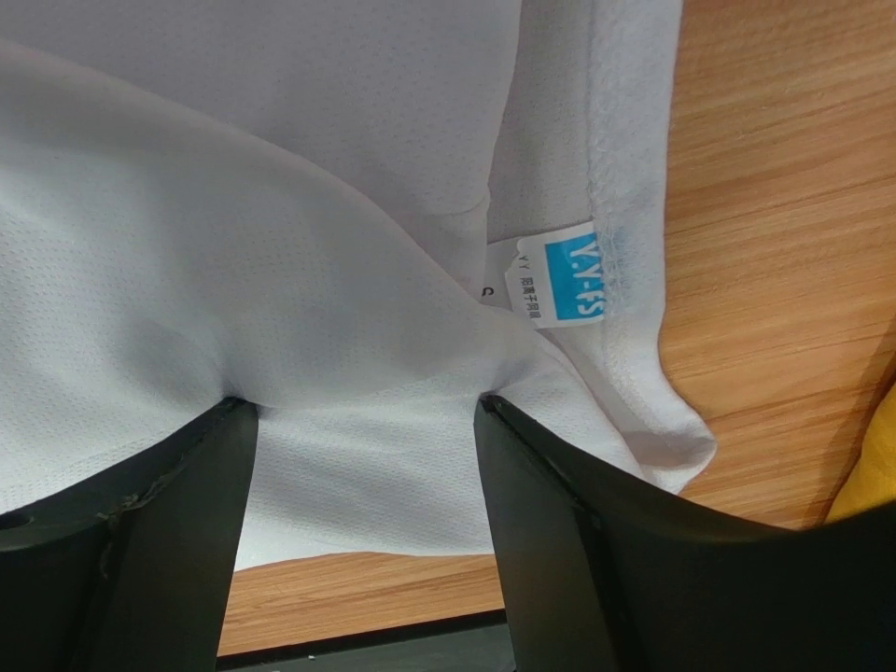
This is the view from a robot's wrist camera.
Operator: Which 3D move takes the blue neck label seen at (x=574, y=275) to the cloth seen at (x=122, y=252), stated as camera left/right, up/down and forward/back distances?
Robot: left 9 centimeters, up 0 centimeters, back 1 centimeter
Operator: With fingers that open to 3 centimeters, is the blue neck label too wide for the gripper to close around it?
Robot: no
